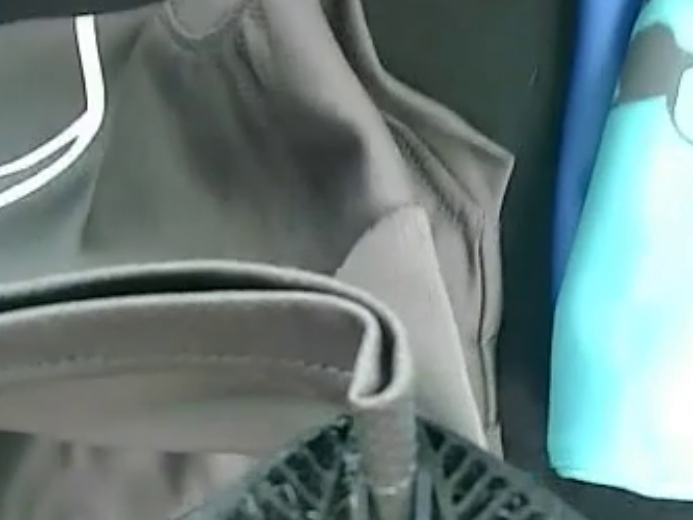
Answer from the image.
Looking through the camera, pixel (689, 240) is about 23.7 cm away.
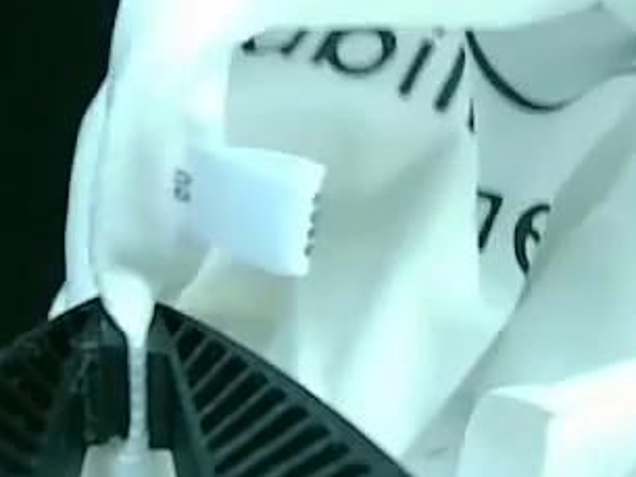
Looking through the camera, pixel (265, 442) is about 9.9 cm away.
